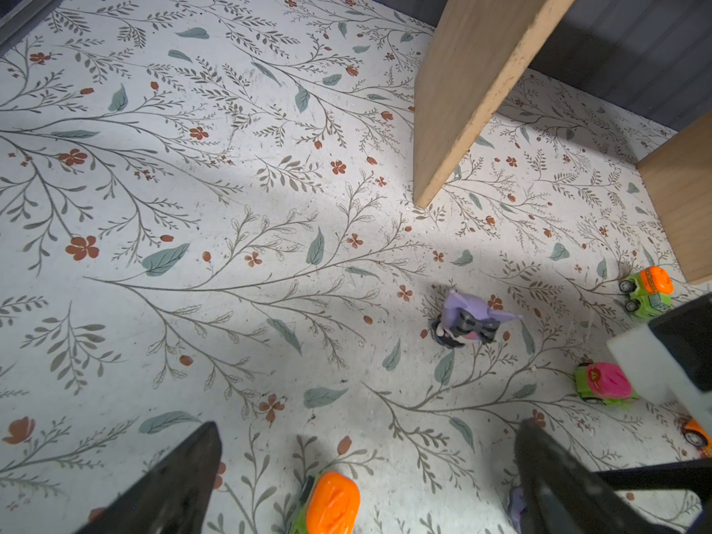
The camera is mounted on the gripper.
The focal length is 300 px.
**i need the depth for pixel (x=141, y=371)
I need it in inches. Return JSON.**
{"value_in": 7.6}

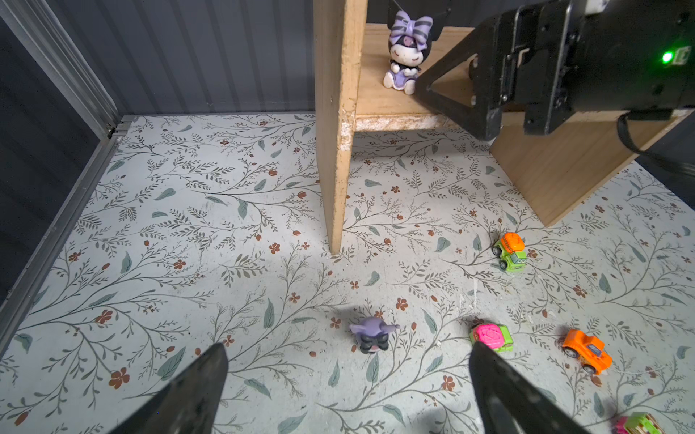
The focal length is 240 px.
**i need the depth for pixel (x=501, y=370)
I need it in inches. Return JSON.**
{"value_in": 3.0}

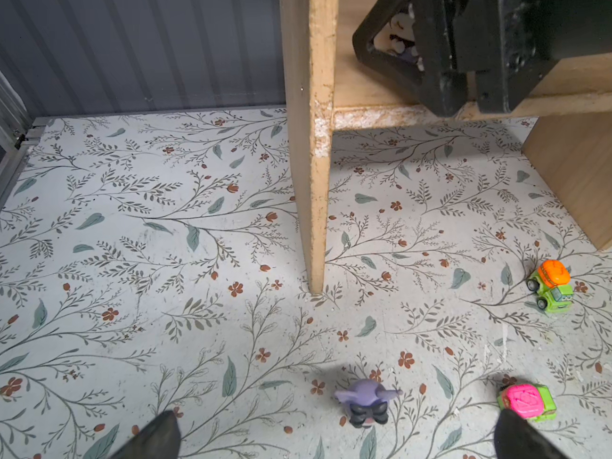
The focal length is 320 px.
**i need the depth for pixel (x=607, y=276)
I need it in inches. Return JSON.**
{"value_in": 14.2}

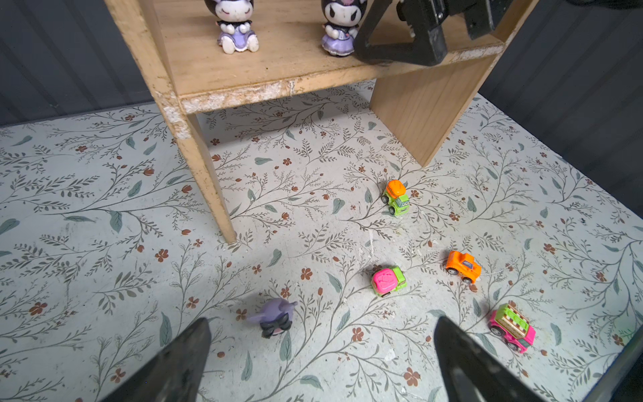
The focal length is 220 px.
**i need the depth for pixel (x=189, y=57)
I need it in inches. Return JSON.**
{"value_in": 7.1}

